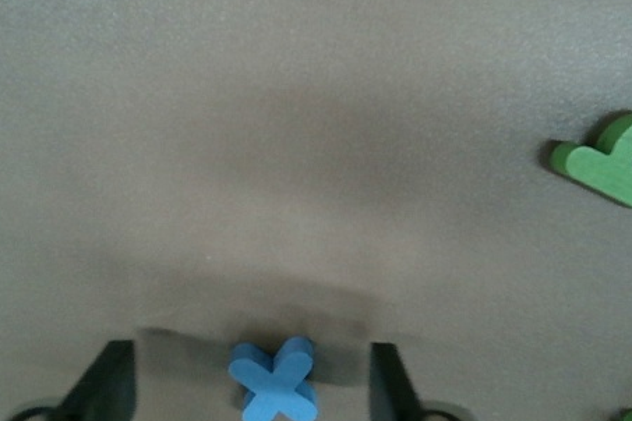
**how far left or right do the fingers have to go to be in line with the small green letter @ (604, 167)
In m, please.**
0.091 to the right

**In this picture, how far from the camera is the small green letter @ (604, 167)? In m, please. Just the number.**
0.136

